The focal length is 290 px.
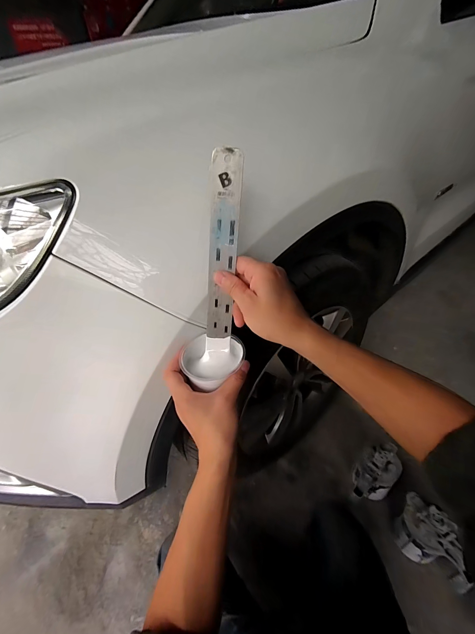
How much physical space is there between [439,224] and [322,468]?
0.901 m

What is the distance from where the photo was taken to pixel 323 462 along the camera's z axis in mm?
957

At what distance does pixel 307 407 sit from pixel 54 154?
37.10 inches

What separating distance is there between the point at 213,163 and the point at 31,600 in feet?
3.718

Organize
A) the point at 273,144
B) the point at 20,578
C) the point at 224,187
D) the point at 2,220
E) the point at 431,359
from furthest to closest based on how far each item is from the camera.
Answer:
1. the point at 431,359
2. the point at 20,578
3. the point at 273,144
4. the point at 2,220
5. the point at 224,187

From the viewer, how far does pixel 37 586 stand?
0.786 metres

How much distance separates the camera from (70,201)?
33.0 centimetres

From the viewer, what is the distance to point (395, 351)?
51.43 inches

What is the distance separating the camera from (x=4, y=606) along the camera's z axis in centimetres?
76.1

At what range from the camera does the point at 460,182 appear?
948mm

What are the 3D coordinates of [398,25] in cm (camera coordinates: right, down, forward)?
(37.9, -68.5, 68.9)

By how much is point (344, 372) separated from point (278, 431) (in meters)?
0.650

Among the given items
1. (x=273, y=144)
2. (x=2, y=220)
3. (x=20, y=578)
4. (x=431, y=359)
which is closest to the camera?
(x=2, y=220)

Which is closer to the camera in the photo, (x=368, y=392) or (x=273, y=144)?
(x=368, y=392)

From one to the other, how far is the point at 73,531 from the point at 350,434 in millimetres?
907

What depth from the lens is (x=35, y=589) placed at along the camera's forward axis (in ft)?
2.563

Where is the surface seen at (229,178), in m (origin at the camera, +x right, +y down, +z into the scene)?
(-0.008, -0.141, 0.298)

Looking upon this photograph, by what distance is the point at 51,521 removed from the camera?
0.933 m

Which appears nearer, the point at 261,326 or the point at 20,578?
the point at 261,326

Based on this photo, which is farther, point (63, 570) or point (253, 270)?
point (63, 570)

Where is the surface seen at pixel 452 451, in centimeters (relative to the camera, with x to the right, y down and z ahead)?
(20.2, 12.7, 27.5)

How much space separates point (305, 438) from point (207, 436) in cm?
76.9

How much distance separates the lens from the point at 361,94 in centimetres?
80.7
